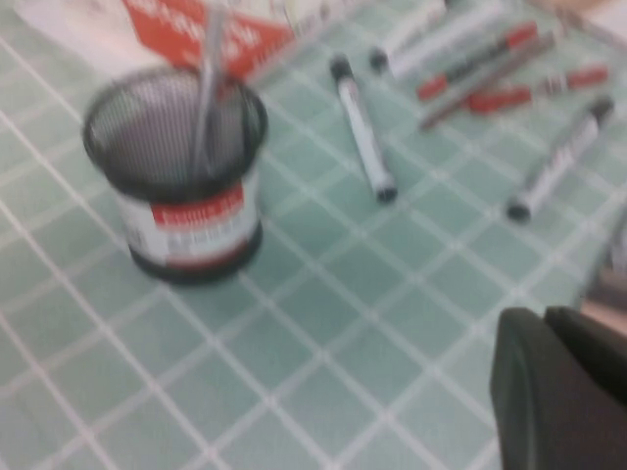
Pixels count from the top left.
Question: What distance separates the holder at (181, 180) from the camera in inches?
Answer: around 11.6 inches

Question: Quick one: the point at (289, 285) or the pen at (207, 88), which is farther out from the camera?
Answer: the point at (289, 285)

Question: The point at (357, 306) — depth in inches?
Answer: around 14.0 inches

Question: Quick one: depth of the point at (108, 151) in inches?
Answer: around 11.7 inches

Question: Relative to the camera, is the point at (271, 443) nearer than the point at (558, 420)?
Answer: no

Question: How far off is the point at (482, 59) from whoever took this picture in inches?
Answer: around 19.9 inches

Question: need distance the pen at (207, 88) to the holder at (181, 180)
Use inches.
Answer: around 1.9 inches

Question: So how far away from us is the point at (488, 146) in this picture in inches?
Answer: around 17.5 inches

